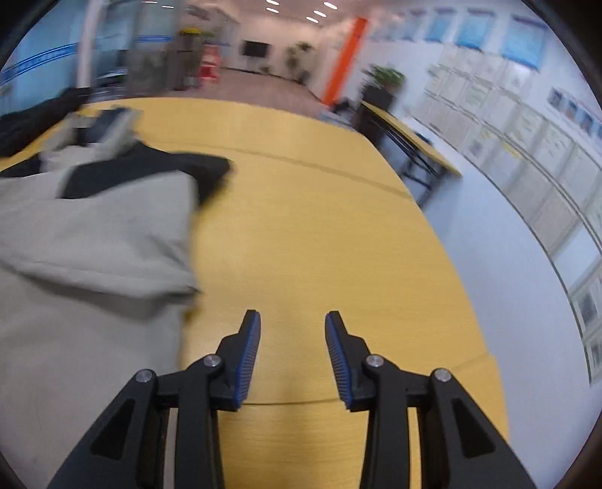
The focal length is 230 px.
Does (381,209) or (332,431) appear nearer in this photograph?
(332,431)

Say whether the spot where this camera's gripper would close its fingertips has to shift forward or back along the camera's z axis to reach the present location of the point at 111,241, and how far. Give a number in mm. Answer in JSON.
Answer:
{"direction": "forward", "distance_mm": 27}

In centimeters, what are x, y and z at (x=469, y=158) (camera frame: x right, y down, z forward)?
(122.9, -69.6, 114.2)

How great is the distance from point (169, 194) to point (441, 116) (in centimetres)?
209.3

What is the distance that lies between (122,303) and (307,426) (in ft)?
0.505

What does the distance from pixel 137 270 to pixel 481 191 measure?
1669 mm

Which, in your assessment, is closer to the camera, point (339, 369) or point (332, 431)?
point (339, 369)

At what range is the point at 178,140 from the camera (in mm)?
316

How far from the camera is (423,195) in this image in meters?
1.585

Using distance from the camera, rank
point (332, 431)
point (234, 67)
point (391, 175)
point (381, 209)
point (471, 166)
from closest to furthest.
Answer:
point (332, 431)
point (381, 209)
point (391, 175)
point (471, 166)
point (234, 67)

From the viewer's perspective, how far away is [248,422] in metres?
0.118

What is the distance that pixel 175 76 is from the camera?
105.31 inches

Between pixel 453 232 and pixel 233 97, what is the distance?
11.884 feet

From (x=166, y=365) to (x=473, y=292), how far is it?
60.17 inches

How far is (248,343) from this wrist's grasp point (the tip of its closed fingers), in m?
0.046

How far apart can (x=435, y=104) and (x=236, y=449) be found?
2333mm

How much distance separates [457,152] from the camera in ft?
4.080

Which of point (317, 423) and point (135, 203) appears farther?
point (135, 203)

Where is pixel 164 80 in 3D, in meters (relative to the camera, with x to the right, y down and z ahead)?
(-2.113, -2.946, 2.517)

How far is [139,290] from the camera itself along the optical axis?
13.3cm

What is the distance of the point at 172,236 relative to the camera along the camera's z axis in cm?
17.1

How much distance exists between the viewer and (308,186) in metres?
0.314

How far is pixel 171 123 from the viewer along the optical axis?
0.360m

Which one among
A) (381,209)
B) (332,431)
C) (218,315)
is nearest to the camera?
(332,431)

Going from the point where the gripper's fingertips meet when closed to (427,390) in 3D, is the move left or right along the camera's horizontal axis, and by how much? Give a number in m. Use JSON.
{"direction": "right", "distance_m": 0.045}

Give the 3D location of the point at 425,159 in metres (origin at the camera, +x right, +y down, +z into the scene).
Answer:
(1.011, -0.749, 1.427)

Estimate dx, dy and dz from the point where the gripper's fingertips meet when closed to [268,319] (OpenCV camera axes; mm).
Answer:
(-20, 11, 45)
